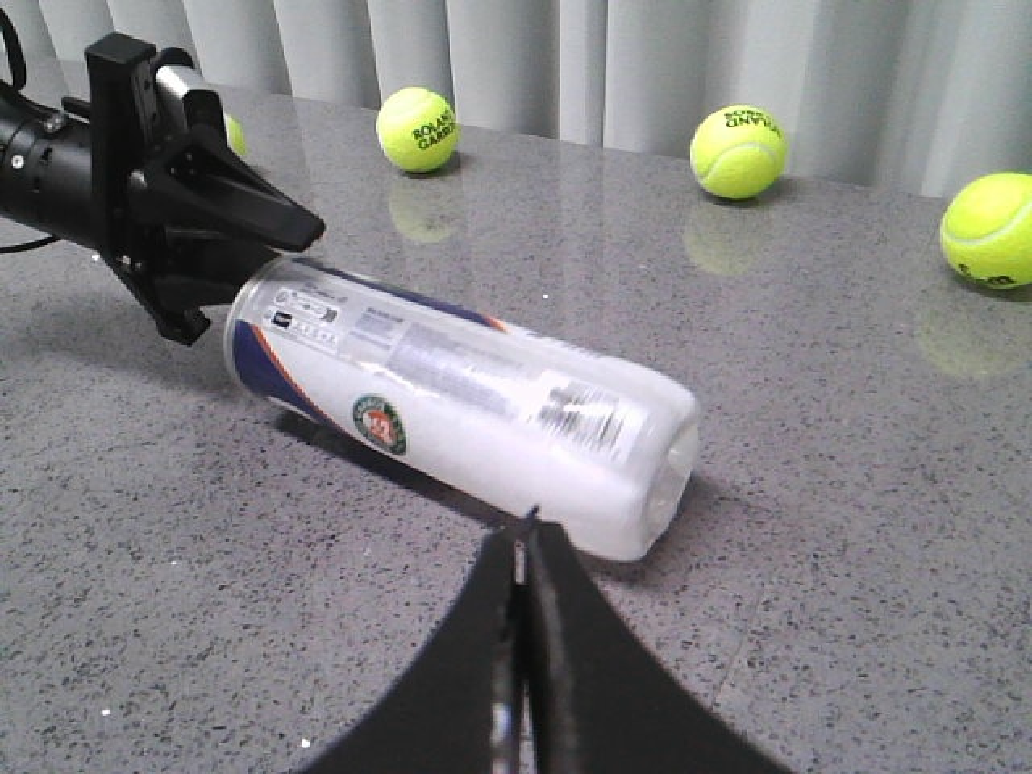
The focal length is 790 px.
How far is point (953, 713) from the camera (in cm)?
26.1
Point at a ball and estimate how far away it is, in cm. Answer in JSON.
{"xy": [739, 145], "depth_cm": 57.0}
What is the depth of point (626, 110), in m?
0.697
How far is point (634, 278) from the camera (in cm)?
51.7
